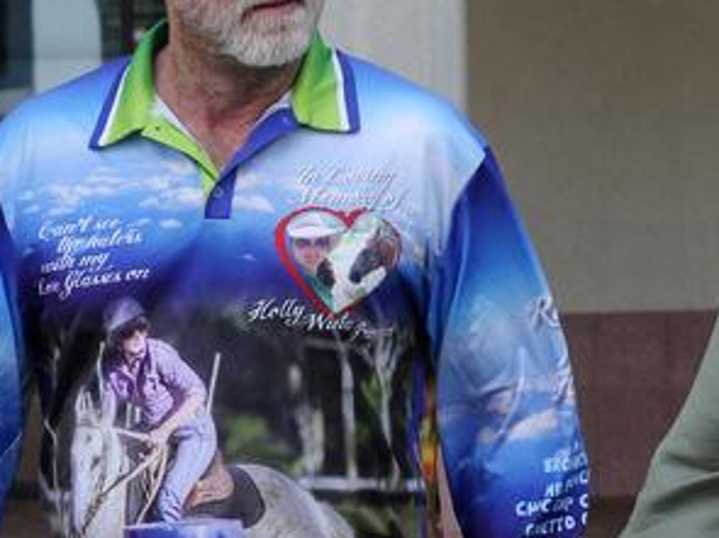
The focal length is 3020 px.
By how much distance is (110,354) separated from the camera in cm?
349

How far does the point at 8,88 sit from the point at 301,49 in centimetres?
1064

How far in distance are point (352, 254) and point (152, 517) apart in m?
0.38

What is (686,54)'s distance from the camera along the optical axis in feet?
42.2

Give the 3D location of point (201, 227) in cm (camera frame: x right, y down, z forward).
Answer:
(-18, -5, 348)

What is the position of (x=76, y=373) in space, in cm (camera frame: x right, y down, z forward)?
(-33, 12, 353)

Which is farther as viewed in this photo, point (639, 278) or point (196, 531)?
point (639, 278)

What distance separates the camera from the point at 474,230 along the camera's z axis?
3.56 metres

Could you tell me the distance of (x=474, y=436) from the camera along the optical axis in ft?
11.7

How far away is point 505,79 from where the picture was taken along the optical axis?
1288 centimetres

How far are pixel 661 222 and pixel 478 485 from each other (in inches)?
373

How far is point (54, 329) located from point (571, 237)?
9.46 m

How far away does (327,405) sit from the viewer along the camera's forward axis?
11.3ft

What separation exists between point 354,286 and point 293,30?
0.99 feet

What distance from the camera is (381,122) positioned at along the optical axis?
140 inches

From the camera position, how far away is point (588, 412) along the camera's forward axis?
42.3 feet

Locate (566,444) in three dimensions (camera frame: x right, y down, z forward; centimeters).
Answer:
(25, 21, 357)

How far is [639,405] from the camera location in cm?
1294

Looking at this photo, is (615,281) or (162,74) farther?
(615,281)

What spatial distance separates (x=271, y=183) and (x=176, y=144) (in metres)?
0.12

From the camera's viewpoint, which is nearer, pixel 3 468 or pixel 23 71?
pixel 3 468
